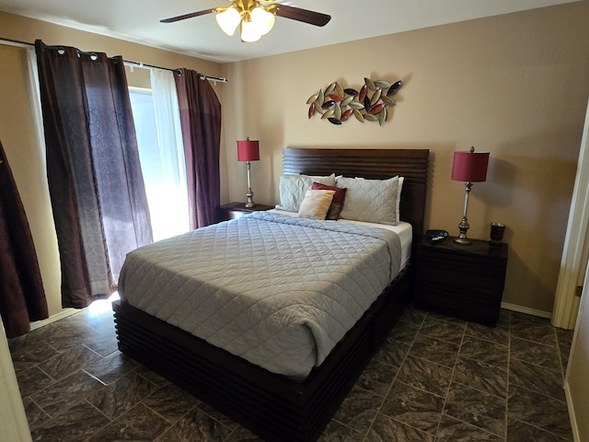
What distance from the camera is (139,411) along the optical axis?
1902 millimetres

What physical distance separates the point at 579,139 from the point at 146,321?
10.8 feet

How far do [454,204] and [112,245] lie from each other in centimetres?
312

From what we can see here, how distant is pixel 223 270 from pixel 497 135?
95.4 inches

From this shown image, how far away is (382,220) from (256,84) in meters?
2.27

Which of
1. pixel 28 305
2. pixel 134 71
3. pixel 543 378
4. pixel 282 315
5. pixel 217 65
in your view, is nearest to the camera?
pixel 282 315

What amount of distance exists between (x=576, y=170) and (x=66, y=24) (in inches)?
161

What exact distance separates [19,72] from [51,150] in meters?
0.60

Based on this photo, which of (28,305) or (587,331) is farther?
(28,305)

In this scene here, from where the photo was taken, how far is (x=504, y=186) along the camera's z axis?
9.07 feet

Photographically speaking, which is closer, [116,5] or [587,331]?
[587,331]

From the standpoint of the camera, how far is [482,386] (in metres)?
2.04

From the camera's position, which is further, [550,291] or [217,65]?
[217,65]

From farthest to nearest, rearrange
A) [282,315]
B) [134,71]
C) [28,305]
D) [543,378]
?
[134,71], [28,305], [543,378], [282,315]

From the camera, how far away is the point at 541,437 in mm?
1689

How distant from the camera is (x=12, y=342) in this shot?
2551 mm

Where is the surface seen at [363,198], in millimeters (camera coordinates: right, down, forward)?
(636, -206, 3059)

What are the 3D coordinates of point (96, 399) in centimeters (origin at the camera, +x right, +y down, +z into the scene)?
(-118, 106, 200)

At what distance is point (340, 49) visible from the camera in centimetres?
330

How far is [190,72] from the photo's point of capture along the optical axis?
358 cm

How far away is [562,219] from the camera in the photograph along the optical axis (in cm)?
261

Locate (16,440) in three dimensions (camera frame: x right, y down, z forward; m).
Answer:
(-0.52, 0.41, 0.63)

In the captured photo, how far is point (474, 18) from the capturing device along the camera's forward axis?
266 centimetres
